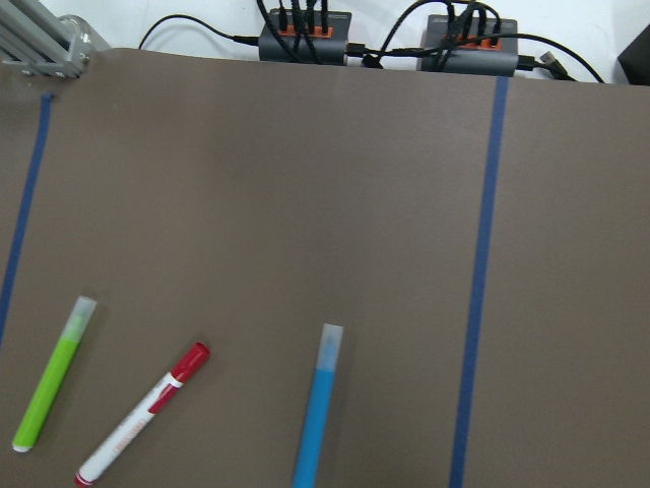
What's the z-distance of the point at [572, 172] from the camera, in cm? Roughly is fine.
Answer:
38 centimeters
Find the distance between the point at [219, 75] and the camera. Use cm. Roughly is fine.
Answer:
42 centimeters
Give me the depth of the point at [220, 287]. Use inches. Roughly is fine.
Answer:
15 inches
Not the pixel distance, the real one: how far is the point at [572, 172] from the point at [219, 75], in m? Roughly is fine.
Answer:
0.31 meters
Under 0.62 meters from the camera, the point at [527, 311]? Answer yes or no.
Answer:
yes
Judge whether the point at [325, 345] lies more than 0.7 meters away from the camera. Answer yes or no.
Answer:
no
